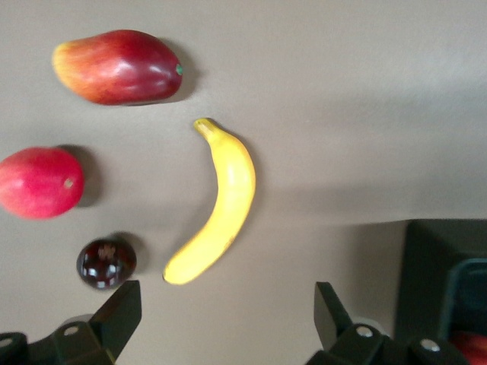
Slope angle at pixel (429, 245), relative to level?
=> 85°
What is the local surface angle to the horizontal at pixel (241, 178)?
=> 14°
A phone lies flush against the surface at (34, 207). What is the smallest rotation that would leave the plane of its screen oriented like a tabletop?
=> 27°
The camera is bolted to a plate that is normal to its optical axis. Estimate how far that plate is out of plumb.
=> 75°
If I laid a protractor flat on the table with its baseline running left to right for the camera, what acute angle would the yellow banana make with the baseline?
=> 77°
